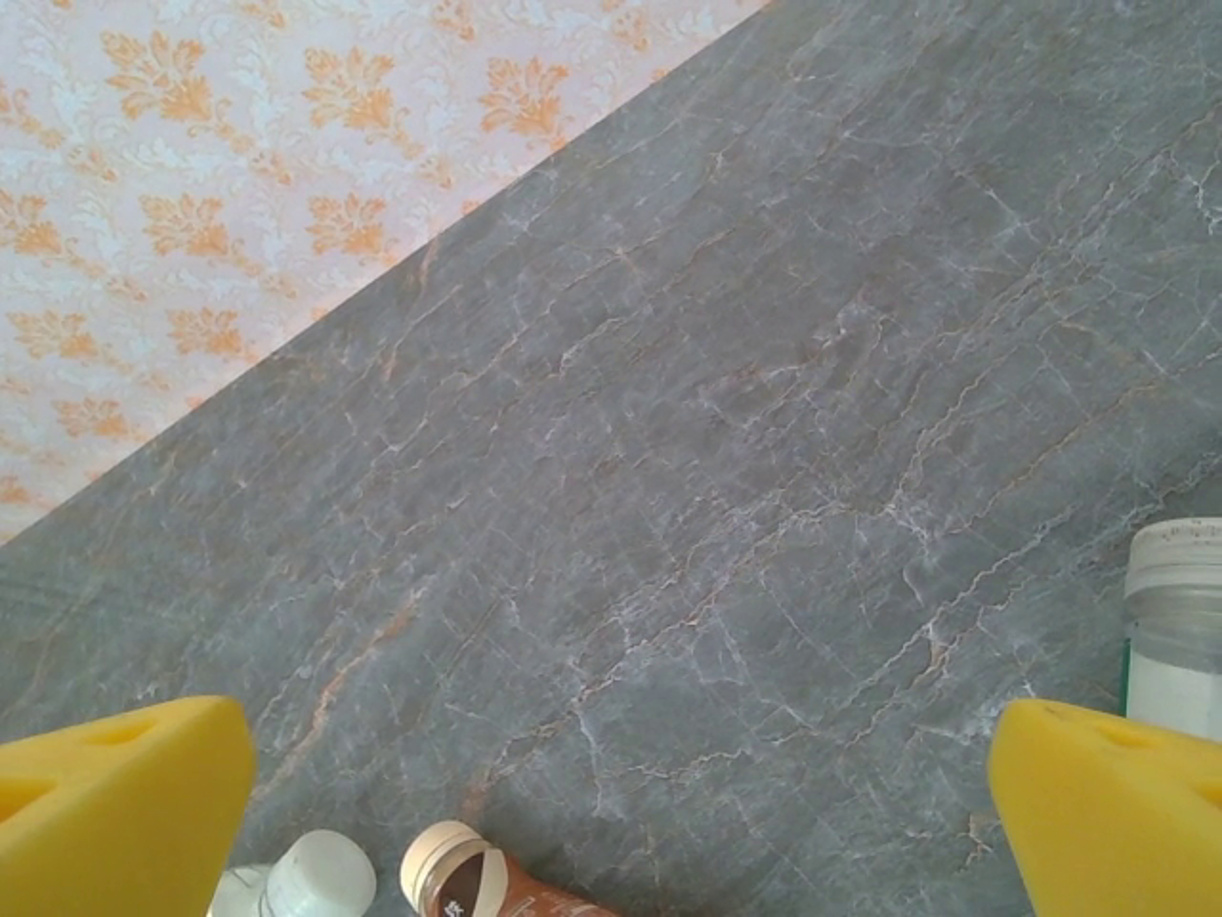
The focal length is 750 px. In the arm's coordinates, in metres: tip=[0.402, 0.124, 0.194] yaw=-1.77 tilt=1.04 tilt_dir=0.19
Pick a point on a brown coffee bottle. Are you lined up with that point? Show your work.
Brown coffee bottle: at (451, 874)
Going straight down, the gripper lands at: (933, 791)
Offset right in the image ≈ -0.160 m
Offset up in the image ≈ -0.025 m
Image right, in the arm's axes = (cos(yaw), sin(yaw)) = (cos(-1.77), sin(-1.77)) = (-0.198, -0.980)
Image up, in the arm's axes = (-sin(yaw), cos(yaw)) = (0.980, -0.198)
Move = offset right × image right + offset up × image up = -0.160 × (-0.198, -0.980) + (-0.025) × (0.980, -0.198) = (0.007, 0.162) m
Target = tip + move = (0.402, 0.124) + (0.007, 0.162) = (0.409, 0.286) m
Distance to move = √(0.007² + 0.162²) = 0.162 m
Lined up (within 0.02 m)? 0.162 ≥ 0.02, so no
